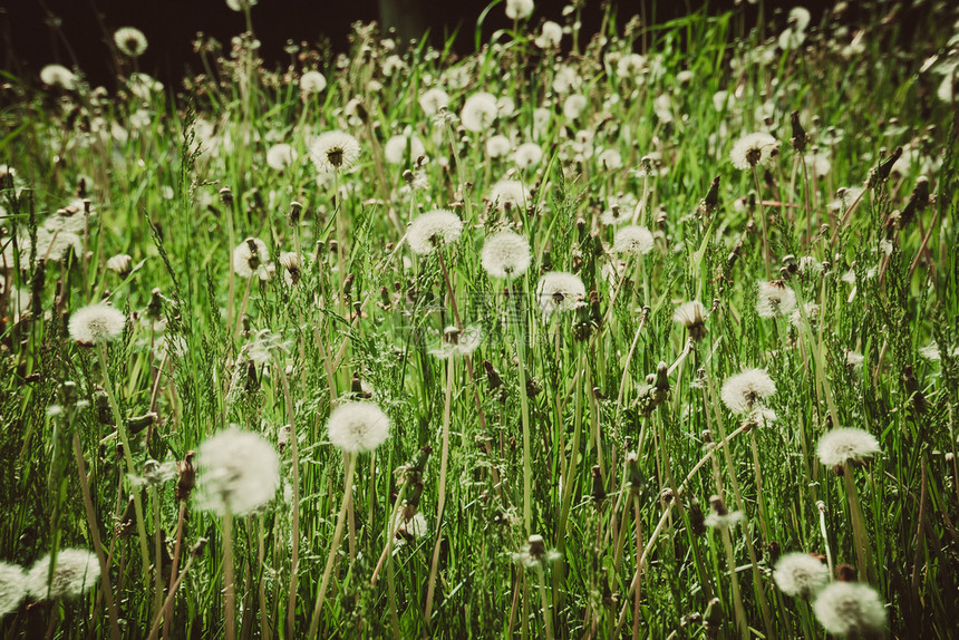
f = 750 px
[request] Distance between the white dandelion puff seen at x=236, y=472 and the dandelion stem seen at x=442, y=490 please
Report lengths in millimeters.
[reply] My estimate is 171 mm.
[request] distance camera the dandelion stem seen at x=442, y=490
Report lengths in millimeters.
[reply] Looks like 516 mm.
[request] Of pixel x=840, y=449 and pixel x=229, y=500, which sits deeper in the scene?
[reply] That would be pixel x=840, y=449.
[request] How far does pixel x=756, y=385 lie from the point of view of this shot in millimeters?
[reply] It's roughly 599 mm from the lens.
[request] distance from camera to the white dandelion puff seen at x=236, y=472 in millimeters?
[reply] Estimated at 382 mm.
